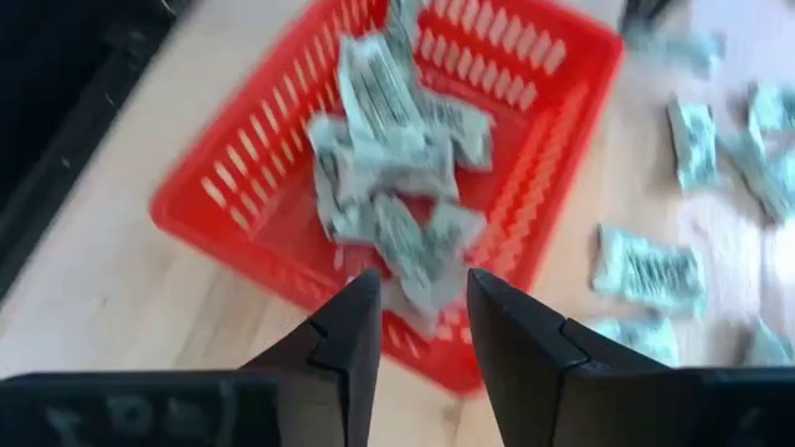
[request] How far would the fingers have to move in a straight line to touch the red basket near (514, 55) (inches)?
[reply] approximately 5.0in
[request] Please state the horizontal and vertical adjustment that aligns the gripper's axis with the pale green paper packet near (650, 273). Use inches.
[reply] right 4.3in; down 1.3in
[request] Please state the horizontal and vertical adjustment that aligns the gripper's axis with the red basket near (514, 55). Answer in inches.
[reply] right 1.7in; up 2.4in
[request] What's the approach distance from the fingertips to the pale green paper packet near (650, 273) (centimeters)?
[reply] approximately 7.3cm
